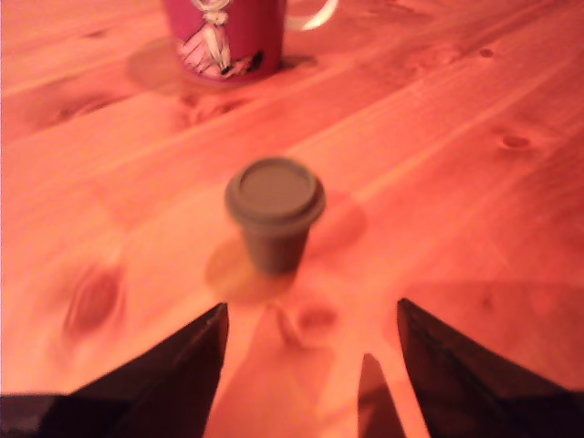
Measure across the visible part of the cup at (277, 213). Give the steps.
True size ~ 3.0 cm
Opposite edges: (241, 231), (324, 192)
Size in the image = sqrt((324 - 241)**2 + (231 - 192)**2) = 92 px
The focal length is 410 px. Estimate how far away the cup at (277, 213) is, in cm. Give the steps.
Distance from the camera = focal length * true size / size in the image = 410 * 3.0 / 92 = 13.4 cm
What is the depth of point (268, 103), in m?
0.246
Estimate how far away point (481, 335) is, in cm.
15.0
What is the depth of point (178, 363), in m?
0.090
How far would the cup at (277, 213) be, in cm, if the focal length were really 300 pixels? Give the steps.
Distance from the camera = focal length * true size / size in the image = 300 * 3.0 / 92 = 9.8 cm
